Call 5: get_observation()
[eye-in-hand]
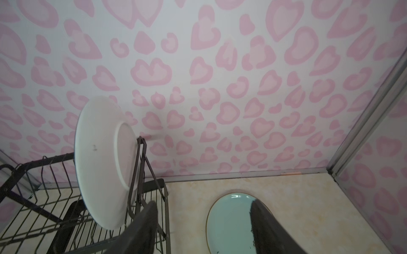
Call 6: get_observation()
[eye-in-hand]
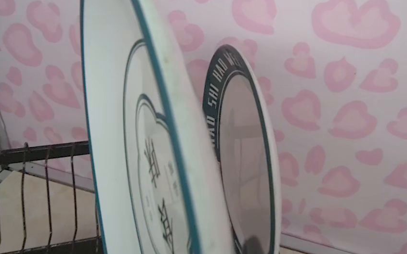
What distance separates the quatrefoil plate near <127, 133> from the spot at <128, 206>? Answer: 4.8 cm
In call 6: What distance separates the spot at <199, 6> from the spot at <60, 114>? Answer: roughly 34.2 cm
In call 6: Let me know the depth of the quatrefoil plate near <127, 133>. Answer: Looks like 19.0 cm.
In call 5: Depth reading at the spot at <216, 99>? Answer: It's 39.5 cm away.
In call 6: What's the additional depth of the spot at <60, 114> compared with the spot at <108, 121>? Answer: My estimate is 40.6 cm.
